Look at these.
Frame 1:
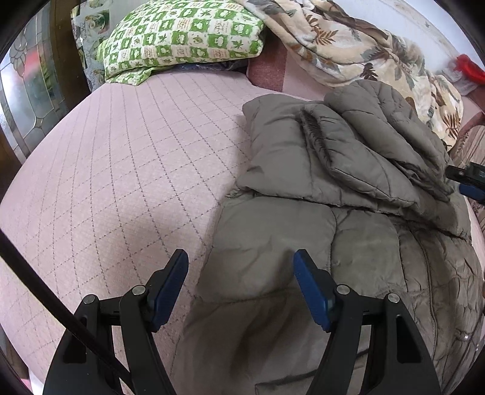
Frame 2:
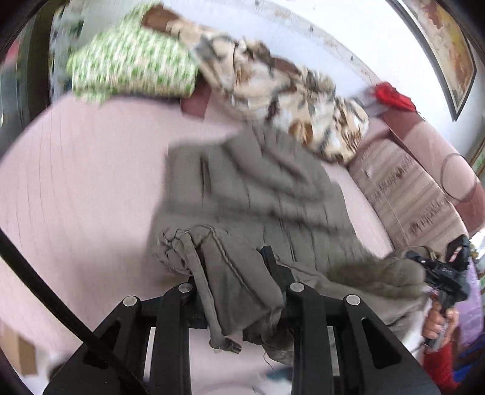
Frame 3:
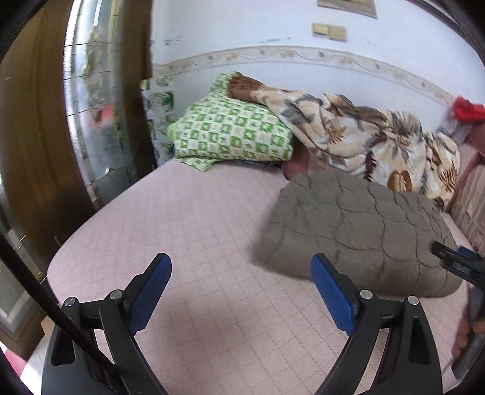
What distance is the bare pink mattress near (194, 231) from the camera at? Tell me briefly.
17.2in, roughly.
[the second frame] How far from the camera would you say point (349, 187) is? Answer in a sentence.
Its depth is about 29.8in.
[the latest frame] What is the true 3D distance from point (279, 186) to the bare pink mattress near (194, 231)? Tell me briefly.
Best guess: 13.5in.
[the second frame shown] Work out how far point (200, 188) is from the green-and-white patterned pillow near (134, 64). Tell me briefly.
About 19.2in, straight-line.
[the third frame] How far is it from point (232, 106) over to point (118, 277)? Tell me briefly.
Estimated: 26.7in.
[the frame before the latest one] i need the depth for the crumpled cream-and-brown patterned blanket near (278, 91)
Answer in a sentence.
The depth is 24.5in.
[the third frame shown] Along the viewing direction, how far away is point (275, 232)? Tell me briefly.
Roughly 12.5in.
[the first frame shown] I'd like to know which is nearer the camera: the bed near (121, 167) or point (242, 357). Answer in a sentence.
Point (242, 357) is nearer the lens.
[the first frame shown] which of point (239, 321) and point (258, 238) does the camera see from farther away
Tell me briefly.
Point (258, 238), by depth.
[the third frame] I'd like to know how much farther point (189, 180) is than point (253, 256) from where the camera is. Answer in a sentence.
Point (189, 180) is 11.2in farther back.
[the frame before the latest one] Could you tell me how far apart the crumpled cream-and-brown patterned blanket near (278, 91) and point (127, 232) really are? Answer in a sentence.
My estimate is 27.0in.
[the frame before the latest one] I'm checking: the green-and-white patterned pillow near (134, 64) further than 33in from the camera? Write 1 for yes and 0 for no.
0
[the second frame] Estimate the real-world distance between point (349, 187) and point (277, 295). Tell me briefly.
Best guess: 32.9in.
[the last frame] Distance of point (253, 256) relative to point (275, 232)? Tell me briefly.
About 3.6in.
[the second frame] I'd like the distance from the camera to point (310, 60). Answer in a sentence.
The camera is 28.2in from point (310, 60).
